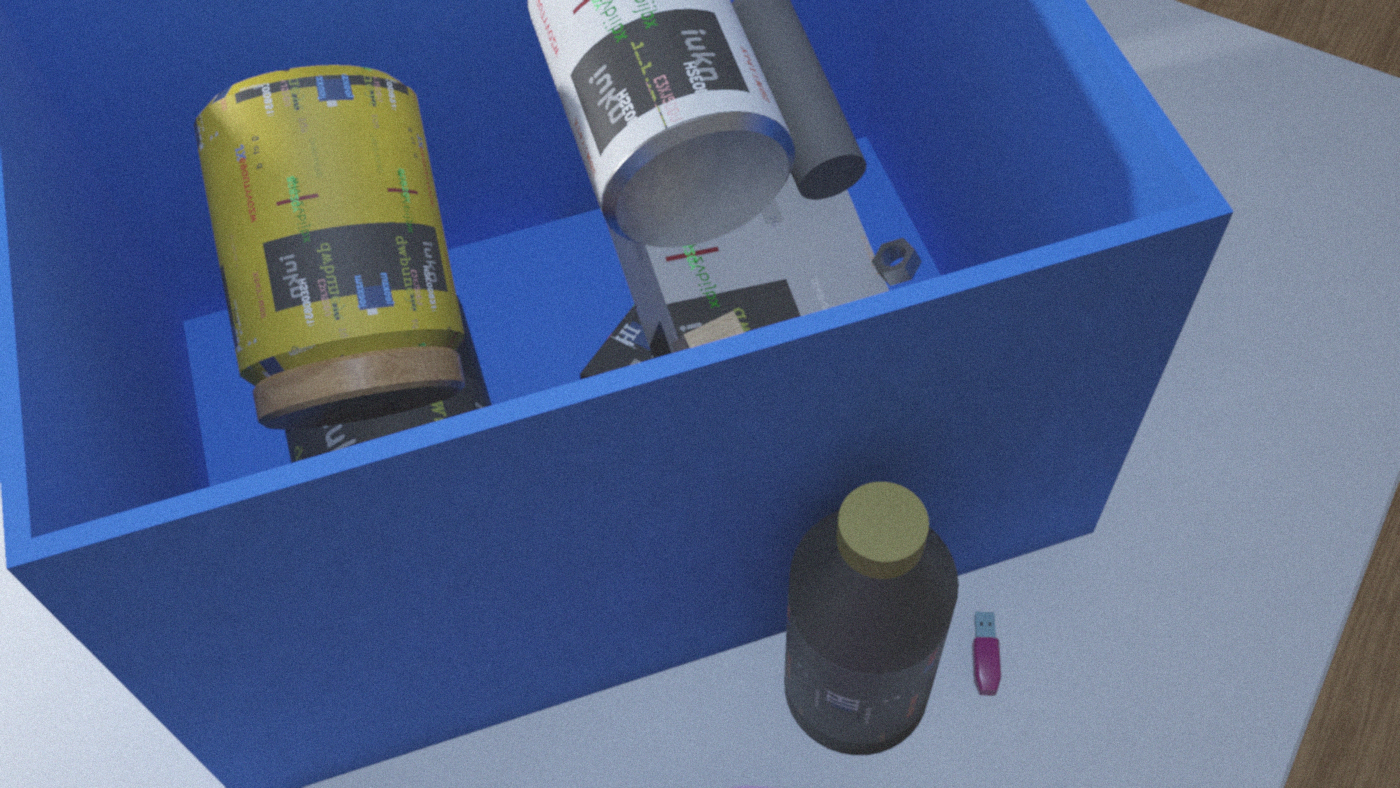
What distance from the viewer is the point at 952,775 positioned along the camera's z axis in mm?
576

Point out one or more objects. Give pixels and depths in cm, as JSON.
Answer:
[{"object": "jar", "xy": [330, 246], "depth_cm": 49.7}, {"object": "cylinder", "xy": [802, 99], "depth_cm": 57.0}]

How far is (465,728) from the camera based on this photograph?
58.6cm

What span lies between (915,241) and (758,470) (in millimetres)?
272

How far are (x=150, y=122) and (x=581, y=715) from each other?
0.310m

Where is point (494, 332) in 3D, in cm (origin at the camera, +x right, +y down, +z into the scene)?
(-10.1, -3.0, 70.0)

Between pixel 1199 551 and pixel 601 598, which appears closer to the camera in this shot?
pixel 601 598

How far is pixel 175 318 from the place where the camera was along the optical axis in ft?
2.269

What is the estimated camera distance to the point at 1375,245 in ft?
2.349

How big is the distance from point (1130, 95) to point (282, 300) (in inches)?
11.75

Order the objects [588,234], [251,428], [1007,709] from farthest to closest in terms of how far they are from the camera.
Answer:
[588,234] → [251,428] → [1007,709]

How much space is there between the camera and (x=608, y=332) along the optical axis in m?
0.697

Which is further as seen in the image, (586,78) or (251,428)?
(251,428)

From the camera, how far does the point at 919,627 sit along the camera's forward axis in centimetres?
49.4

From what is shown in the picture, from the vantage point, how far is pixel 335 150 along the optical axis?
50.2 cm

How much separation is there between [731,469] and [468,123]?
265 mm

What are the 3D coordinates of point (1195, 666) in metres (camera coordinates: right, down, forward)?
(0.208, 0.115, 0.598)

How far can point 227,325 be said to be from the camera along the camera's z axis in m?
0.707
